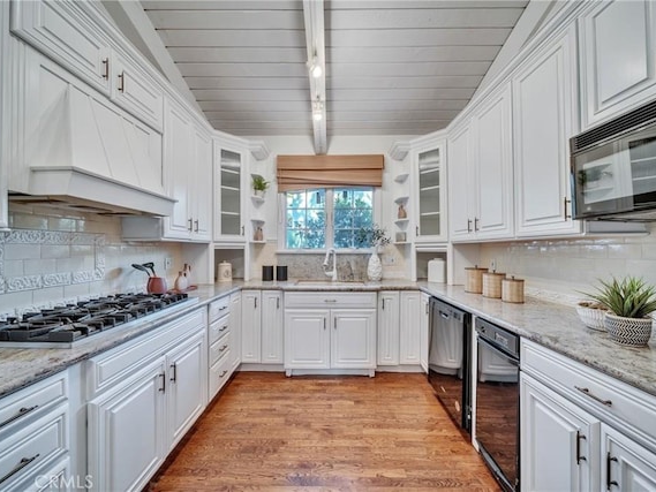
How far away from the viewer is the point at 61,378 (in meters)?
1.02

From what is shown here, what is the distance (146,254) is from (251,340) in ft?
4.18

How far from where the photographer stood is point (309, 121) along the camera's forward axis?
3579mm

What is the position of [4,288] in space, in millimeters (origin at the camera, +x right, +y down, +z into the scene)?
(-1539, 203, 1405)

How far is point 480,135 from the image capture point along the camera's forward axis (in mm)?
2494

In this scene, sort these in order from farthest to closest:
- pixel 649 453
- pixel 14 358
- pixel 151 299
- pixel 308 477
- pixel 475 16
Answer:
pixel 475 16, pixel 151 299, pixel 308 477, pixel 14 358, pixel 649 453

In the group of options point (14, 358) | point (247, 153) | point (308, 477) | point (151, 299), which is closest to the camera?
point (14, 358)

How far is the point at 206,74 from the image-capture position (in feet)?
9.70

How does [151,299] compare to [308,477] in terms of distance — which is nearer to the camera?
[308,477]

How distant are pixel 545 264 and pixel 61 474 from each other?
2.86 metres

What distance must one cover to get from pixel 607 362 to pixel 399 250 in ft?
9.03

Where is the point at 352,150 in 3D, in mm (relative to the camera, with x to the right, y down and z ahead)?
(305, -1214, 3781)

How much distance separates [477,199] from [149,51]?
3.12 metres

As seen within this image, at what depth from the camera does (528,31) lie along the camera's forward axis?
2460 millimetres

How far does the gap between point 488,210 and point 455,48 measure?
154cm

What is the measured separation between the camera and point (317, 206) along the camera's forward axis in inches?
150

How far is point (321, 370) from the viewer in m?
3.04

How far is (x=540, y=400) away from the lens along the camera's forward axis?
130 cm

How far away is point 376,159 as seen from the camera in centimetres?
368

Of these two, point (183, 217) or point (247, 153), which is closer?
point (183, 217)

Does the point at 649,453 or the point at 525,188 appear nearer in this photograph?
the point at 649,453

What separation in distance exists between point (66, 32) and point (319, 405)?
282 cm

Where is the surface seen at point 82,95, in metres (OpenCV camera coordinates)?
(-1.27, -0.78, 1.53)
